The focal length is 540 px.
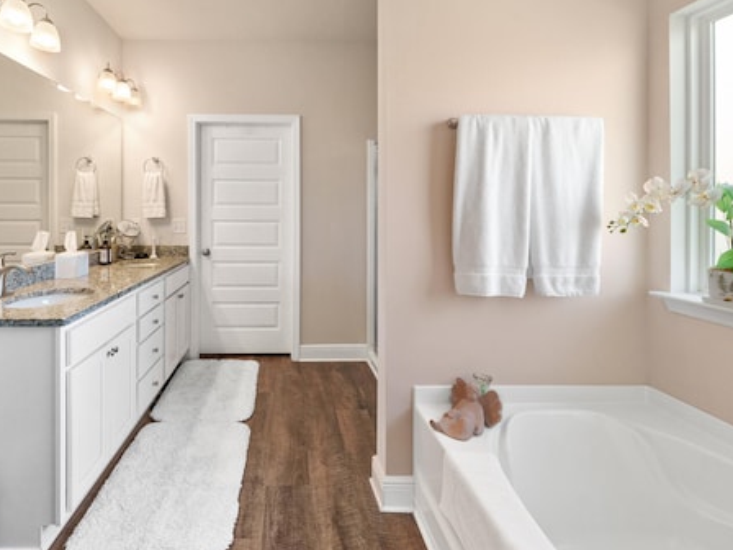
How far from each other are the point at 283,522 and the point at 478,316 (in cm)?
109

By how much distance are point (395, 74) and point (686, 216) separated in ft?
3.95

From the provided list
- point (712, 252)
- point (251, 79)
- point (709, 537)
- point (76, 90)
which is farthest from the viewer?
point (251, 79)

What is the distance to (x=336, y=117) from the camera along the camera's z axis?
4.48m

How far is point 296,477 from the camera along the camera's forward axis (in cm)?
239

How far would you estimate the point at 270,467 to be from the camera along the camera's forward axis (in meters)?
2.47

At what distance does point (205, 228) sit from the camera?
4432 mm

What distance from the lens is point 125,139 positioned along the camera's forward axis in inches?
166

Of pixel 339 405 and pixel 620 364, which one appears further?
pixel 339 405

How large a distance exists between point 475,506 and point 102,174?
3.38 metres

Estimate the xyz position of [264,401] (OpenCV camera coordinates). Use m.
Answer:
(-0.66, 0.81, 3.39)

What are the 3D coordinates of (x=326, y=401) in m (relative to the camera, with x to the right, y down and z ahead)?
(-0.27, 0.82, 3.46)

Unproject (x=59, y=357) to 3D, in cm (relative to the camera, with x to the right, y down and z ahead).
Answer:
(-104, 28, 172)

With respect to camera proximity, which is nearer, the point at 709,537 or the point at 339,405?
the point at 709,537

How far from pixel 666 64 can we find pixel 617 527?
164cm

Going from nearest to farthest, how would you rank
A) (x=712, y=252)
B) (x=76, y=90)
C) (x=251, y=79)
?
1. (x=712, y=252)
2. (x=76, y=90)
3. (x=251, y=79)

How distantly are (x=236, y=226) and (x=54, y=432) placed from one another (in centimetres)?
291

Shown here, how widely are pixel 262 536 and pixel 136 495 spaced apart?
60cm

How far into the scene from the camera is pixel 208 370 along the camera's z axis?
13.0 feet

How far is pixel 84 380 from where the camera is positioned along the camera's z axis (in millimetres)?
1937

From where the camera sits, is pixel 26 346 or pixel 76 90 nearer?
pixel 26 346

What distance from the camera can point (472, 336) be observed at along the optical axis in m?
2.16

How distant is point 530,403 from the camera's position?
7.16ft
